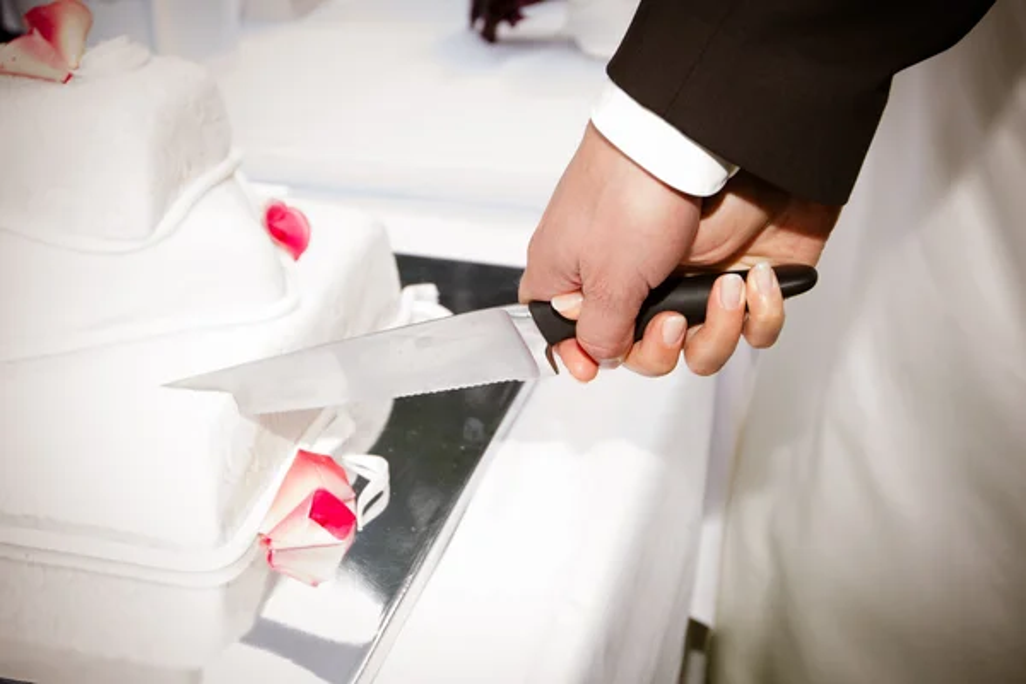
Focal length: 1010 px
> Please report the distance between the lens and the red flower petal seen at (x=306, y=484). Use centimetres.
48.4 centimetres.
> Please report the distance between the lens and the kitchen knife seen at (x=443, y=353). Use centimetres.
48.7 centimetres.
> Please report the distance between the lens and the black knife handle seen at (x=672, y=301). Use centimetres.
48.7 centimetres.
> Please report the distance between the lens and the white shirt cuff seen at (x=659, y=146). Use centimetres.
41.6 centimetres.
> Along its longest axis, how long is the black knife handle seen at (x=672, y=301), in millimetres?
136 millimetres.
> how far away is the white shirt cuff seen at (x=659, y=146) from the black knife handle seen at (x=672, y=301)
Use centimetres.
9.5 centimetres.
